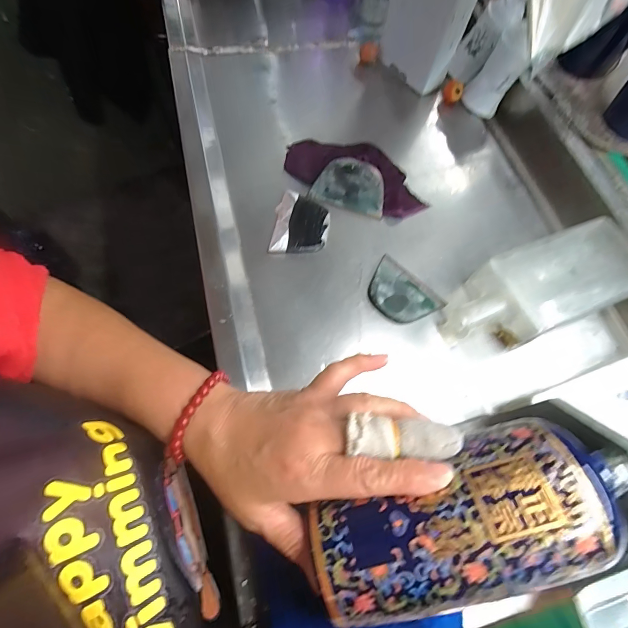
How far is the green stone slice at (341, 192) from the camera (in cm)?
42.3
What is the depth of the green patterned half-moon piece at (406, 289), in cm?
38.4
